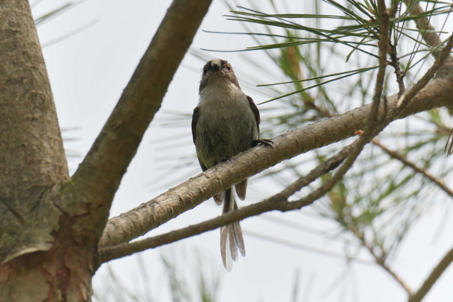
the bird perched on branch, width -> 1.7 in
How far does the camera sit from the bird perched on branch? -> 15.8 in
